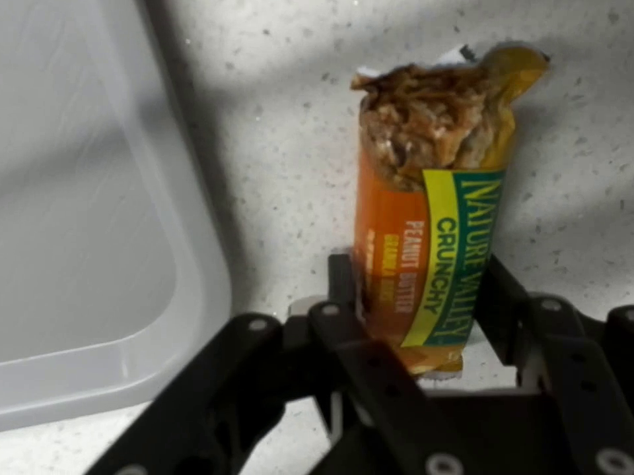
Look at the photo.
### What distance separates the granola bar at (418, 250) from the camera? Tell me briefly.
141 millimetres, roughly.

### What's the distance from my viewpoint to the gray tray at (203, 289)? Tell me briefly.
156 millimetres from the camera.

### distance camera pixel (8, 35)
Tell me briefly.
Looks like 124 millimetres.

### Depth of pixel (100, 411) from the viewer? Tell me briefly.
183 millimetres.

